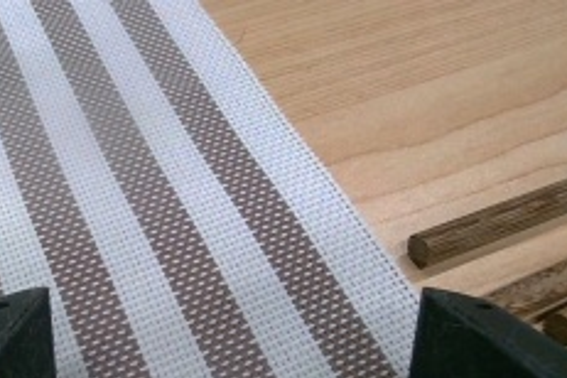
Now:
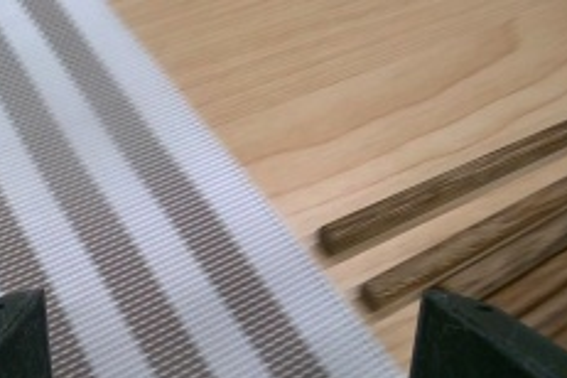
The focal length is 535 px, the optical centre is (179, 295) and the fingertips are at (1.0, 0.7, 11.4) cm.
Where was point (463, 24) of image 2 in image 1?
out of view
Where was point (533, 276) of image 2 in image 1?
out of view
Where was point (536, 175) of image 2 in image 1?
out of view
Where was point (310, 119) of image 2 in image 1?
[405, 117]
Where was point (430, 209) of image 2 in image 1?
[544, 221]
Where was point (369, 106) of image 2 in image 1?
[473, 105]
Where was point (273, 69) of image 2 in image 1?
[365, 61]
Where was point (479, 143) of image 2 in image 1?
out of view
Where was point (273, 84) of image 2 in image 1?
[364, 77]
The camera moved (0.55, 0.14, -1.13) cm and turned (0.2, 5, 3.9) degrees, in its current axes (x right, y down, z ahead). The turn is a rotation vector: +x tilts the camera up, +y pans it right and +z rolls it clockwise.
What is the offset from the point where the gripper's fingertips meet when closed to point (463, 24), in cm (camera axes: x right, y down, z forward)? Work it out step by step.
Match in image 1: out of view, so can't triangulate
Depth by eye ≈ 18.4 cm
Right of the camera ≈ 9.9 cm
Down from the camera ≈ -9.4 cm
Offset = (right, down, depth) − fingertips = (9.9, -9.4, 18.4) − (1.0, 0.7, 11.4) = (8.9, -10.1, 7.0) cm
Between the fingers? no
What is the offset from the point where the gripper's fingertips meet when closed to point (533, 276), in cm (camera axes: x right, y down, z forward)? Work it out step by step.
Match in image 1: out of view, so can't triangulate
Depth by eye ≈ 12.6 cm
Right of the camera = (x − centre x) × depth / focal length = (533 − 179) × 12.6 / 535 = 8.3 cm
Down from the camera = (y − centre y) × depth / focal length = (276 − 295) × 12.6 / 535 = -0.4 cm
Offset = (right, down, depth) − fingertips = (8.3, -0.4, 12.6) − (1.0, 0.7, 11.4) = (7.3, -1.1, 1.2) cm
Between the fingers? no
